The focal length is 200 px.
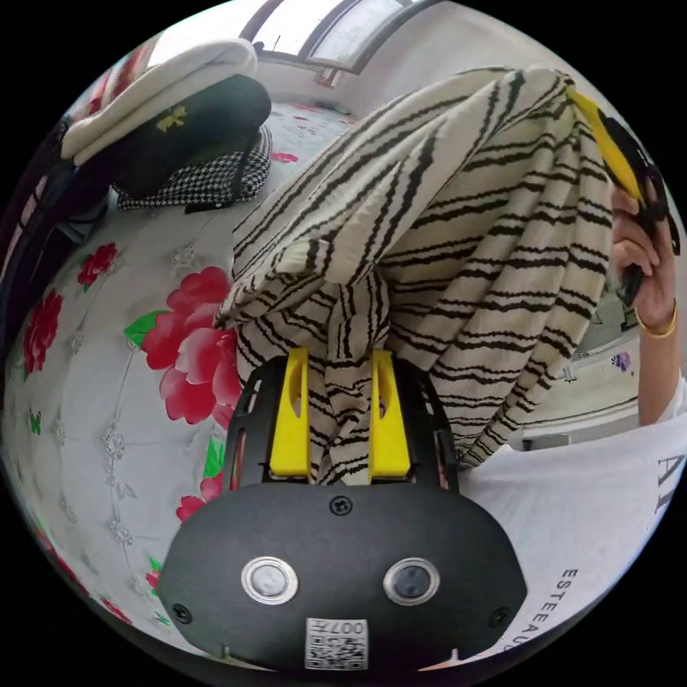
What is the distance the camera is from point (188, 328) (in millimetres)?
153

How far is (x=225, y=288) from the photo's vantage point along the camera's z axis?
7.15 inches

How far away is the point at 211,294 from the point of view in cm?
17.3
